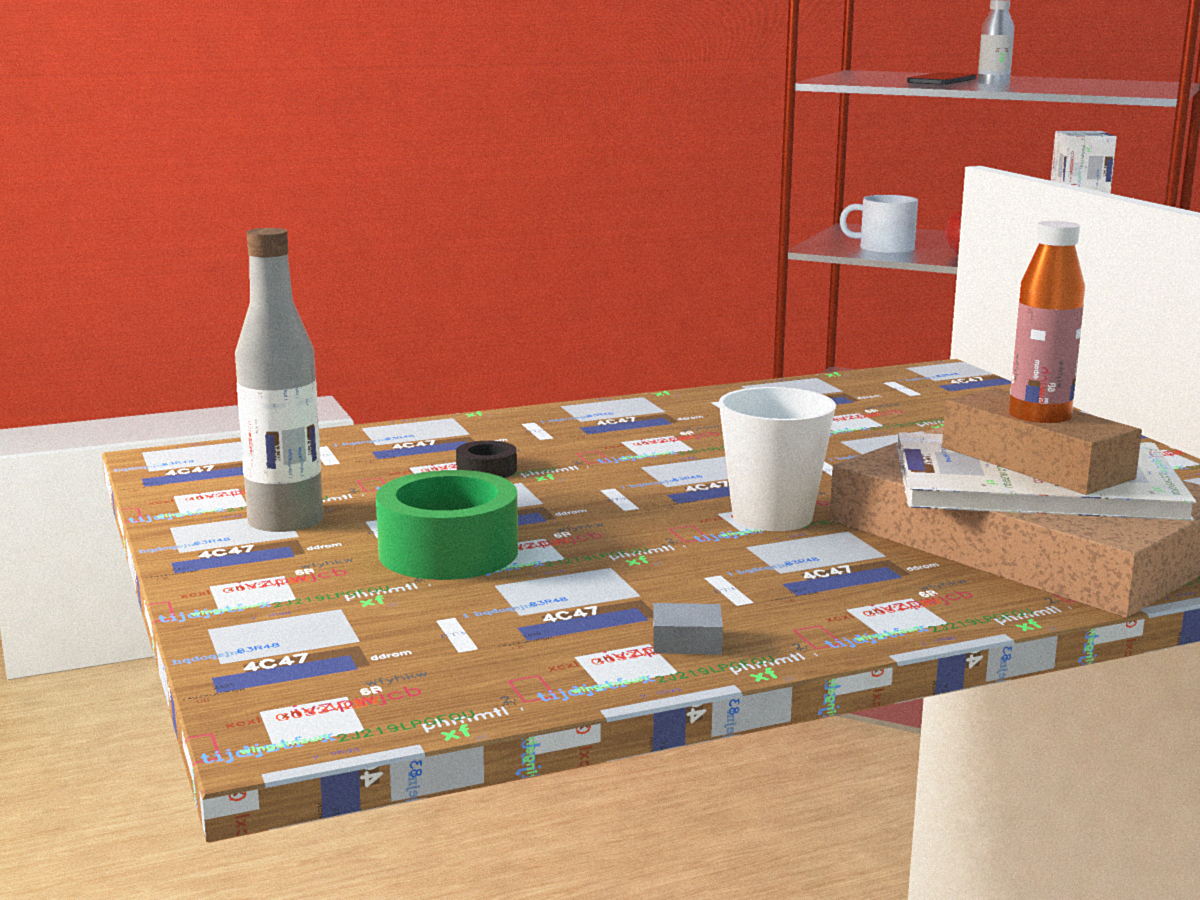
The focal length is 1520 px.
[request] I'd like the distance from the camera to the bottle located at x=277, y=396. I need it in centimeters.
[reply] 115.2cm
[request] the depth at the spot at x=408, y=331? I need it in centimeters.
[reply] 350.1cm
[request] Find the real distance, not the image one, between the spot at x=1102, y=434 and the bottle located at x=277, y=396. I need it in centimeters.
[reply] 61.1cm
